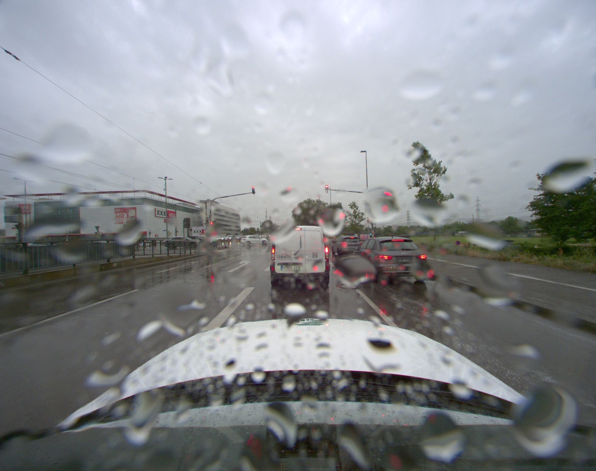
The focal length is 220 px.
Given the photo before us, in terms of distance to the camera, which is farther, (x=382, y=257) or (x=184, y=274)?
(x=184, y=274)

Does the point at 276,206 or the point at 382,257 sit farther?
the point at 382,257

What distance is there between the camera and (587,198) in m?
30.4

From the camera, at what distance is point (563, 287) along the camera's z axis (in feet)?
17.0

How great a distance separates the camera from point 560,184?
28754mm

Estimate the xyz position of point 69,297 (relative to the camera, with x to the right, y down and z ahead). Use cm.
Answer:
(-836, 223, 800)

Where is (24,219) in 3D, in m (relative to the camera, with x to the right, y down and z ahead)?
(-34.15, -1.80, 27.47)

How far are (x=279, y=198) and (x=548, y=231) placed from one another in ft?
155

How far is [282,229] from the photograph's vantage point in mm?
6393

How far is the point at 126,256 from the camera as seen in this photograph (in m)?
10.8

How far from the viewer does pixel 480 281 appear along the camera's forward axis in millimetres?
6216

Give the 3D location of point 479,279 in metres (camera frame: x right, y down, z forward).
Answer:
(5.12, 1.28, 6.45)

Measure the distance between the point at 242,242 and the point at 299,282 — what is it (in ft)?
95.5

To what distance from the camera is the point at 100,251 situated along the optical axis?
9.34 m

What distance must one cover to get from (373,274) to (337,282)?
4.96ft

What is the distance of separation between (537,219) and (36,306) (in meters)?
47.4

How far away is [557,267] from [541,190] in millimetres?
37033

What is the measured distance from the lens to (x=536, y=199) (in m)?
31.5

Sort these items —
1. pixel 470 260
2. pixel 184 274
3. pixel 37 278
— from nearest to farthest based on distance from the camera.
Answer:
pixel 37 278
pixel 470 260
pixel 184 274

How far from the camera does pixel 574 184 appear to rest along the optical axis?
29.6m

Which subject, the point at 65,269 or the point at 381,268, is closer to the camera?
the point at 381,268

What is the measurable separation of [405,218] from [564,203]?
77.6 ft

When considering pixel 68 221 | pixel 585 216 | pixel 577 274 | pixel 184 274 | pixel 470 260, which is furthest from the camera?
pixel 585 216
